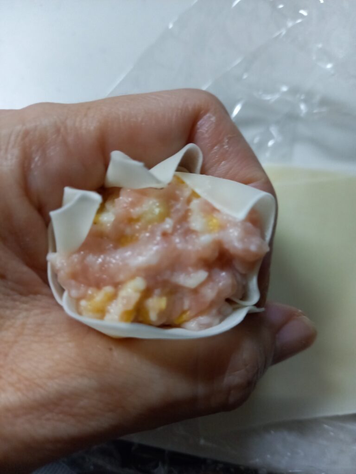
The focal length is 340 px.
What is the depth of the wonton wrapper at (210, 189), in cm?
10.9
